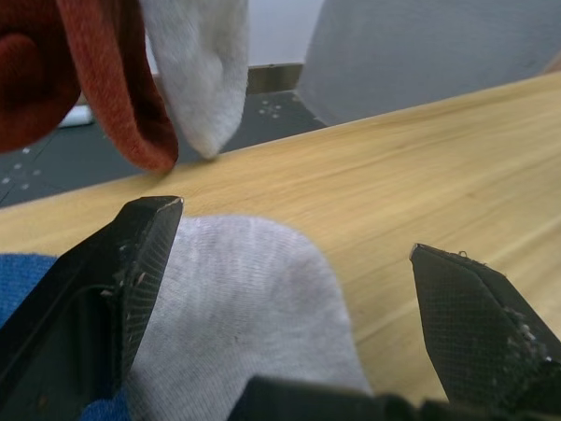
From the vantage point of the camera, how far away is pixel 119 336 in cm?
6.5

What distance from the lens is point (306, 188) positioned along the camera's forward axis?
0.634 feet

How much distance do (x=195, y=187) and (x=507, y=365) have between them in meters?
0.145

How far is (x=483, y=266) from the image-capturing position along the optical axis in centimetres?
8.3

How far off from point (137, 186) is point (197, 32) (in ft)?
0.240

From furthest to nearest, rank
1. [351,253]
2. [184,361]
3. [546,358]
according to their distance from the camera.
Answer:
[351,253] → [184,361] → [546,358]

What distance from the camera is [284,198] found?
186 millimetres

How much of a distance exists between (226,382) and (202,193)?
0.296ft

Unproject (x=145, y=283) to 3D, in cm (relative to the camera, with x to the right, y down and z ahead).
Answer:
(-2.7, 1.5, 7.3)

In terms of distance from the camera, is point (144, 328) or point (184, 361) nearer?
point (144, 328)

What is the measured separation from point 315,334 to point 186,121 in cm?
10.1

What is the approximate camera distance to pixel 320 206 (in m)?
0.187

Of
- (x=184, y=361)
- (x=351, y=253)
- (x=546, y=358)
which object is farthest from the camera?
(x=351, y=253)

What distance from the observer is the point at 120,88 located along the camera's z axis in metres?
0.118

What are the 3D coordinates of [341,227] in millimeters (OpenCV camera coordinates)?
(30, 8, 180)

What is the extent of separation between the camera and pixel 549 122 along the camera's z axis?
265 millimetres

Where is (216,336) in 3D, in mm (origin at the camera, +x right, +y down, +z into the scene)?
(-22, 43, 123)

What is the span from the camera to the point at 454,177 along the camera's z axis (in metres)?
0.216

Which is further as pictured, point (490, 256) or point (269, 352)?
point (490, 256)

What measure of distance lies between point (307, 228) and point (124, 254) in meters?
0.115

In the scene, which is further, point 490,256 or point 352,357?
point 490,256

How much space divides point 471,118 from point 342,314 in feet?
0.616

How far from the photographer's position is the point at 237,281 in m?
0.137
